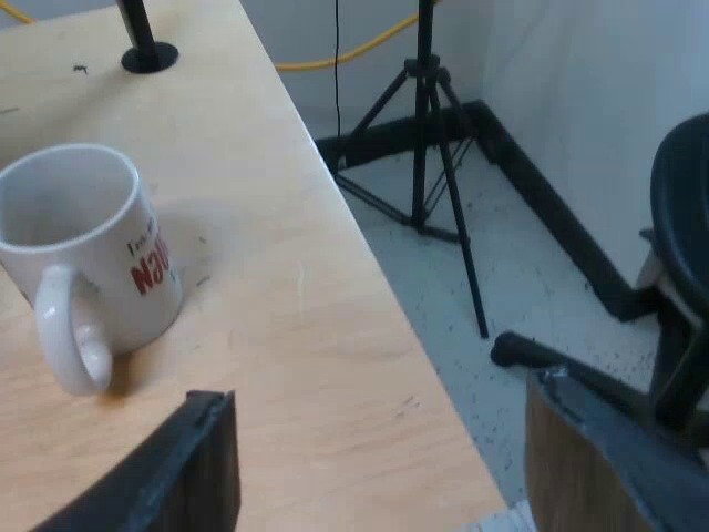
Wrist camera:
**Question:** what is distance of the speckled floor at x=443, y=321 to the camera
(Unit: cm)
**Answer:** 119.3 centimetres.

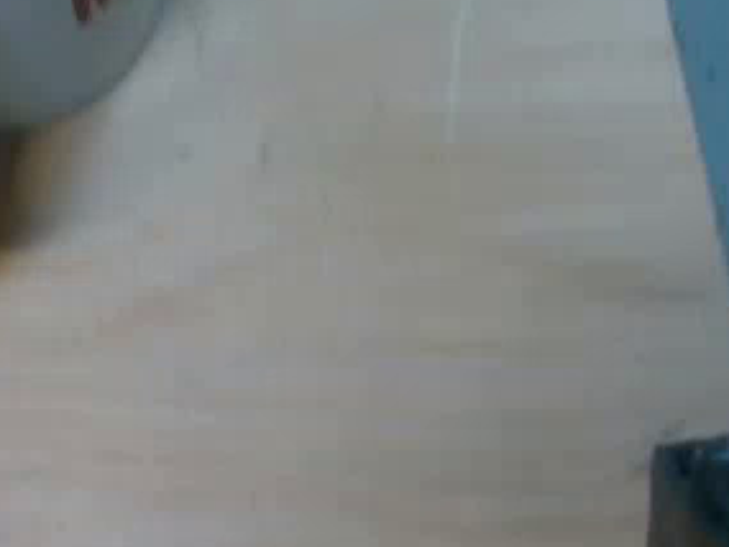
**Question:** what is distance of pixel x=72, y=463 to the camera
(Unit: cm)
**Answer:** 34.2 centimetres.

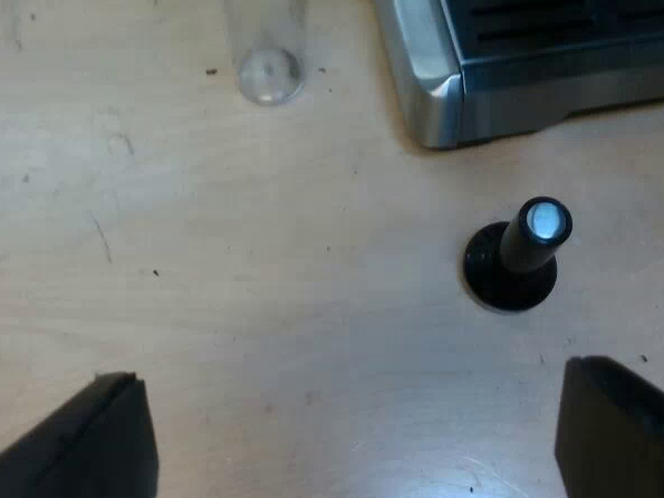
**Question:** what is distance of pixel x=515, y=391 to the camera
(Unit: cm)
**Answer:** 34.7 centimetres.

